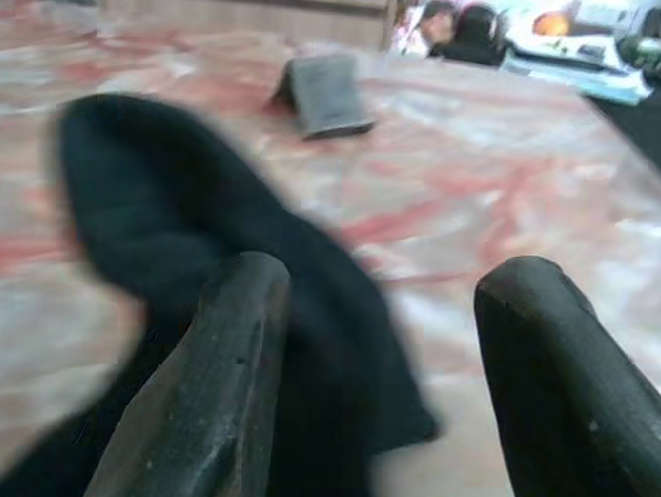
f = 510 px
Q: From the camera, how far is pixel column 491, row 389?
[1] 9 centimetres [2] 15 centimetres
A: 1
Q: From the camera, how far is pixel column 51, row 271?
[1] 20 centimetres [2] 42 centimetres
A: 1
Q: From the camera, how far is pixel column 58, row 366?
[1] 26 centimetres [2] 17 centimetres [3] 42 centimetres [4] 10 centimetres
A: 2
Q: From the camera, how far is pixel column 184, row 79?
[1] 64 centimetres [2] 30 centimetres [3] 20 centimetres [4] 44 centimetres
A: 4
